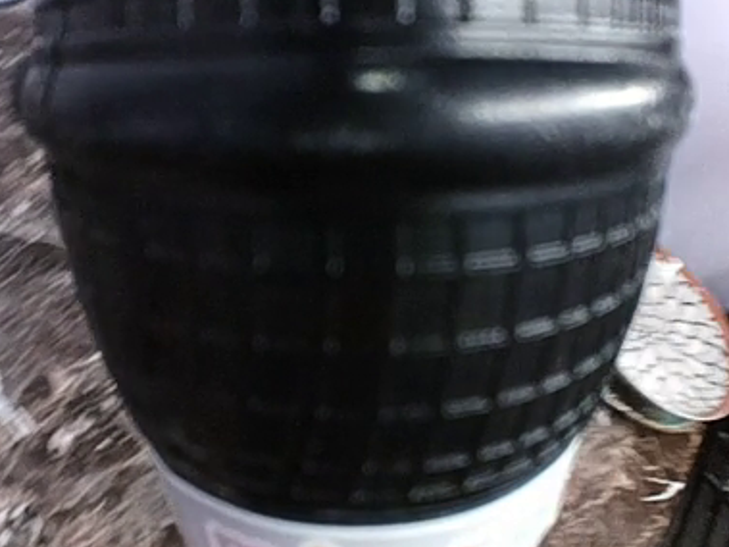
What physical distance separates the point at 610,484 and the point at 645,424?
0.217 feet

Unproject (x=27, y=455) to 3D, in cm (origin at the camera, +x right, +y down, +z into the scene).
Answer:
(-17.3, 9.5, 30.2)

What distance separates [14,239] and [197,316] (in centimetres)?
38.5

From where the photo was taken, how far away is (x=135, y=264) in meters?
0.047

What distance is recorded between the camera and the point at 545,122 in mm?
42

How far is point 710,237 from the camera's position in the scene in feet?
2.404

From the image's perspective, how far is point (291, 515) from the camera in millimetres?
52

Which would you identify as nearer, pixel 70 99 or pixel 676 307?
pixel 70 99

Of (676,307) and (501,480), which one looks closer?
(501,480)

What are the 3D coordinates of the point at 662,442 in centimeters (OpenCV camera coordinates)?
(25.7, 14.6, 51.9)

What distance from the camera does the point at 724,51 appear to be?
2.081ft

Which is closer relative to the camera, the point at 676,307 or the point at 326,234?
the point at 326,234

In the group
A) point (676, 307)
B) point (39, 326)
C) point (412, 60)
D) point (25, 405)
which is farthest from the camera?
point (676, 307)

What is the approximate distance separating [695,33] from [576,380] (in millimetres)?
745

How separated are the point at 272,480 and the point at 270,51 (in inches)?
1.29

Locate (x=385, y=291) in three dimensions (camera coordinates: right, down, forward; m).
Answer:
(0.001, 0.001, 0.044)

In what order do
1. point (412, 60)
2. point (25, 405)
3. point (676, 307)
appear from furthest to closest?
1. point (676, 307)
2. point (25, 405)
3. point (412, 60)

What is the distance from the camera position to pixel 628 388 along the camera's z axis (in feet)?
1.615

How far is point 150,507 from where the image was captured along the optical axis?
1.041 feet

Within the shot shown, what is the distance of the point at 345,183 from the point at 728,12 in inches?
29.64

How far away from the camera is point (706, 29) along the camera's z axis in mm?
637

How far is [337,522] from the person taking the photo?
52mm

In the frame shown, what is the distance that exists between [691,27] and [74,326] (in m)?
0.682
